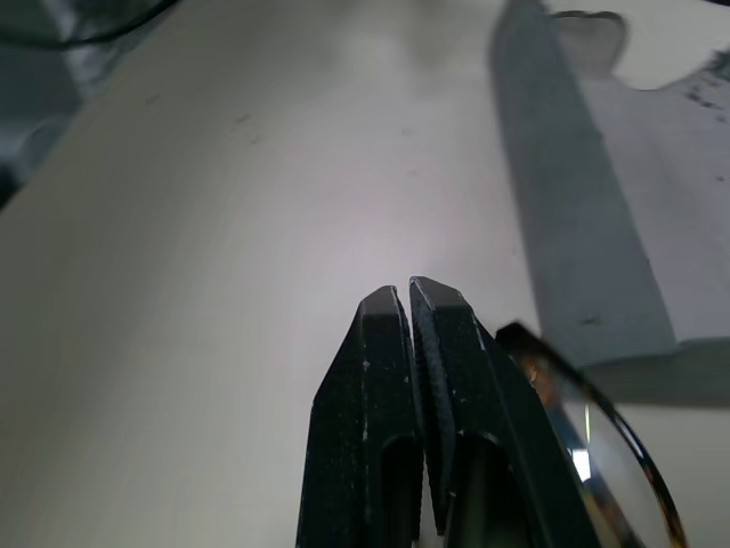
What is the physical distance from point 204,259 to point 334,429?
9.0 cm

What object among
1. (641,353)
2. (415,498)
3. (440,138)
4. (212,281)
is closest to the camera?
(415,498)

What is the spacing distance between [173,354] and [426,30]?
7.70 inches

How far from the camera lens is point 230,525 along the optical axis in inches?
3.70

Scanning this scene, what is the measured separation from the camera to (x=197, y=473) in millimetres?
100

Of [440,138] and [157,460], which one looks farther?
[440,138]

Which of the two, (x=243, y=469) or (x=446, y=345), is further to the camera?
(x=243, y=469)

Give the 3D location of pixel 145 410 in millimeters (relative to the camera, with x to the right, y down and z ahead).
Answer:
(-52, 33, 108)

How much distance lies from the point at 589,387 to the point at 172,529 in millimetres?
101

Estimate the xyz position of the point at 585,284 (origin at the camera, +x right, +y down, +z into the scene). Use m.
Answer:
(0.057, 0.003, 0.114)

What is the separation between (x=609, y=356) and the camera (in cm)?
10.0

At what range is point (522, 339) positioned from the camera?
11.5cm

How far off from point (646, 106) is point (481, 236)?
10.9 centimetres

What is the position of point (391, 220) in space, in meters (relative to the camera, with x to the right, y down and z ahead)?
(0.010, -0.017, 0.148)

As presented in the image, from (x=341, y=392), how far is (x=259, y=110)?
0.475ft

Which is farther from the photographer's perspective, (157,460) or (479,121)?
(479,121)

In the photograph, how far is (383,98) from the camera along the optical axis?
7.42 inches

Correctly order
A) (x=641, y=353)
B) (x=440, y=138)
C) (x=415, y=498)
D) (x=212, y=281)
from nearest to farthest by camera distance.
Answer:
1. (x=415, y=498)
2. (x=641, y=353)
3. (x=212, y=281)
4. (x=440, y=138)

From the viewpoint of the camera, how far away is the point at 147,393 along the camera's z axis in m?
0.111

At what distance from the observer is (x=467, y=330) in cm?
7.3

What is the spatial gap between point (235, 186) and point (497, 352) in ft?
0.372

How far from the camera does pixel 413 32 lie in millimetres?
221

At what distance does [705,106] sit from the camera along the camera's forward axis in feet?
0.596
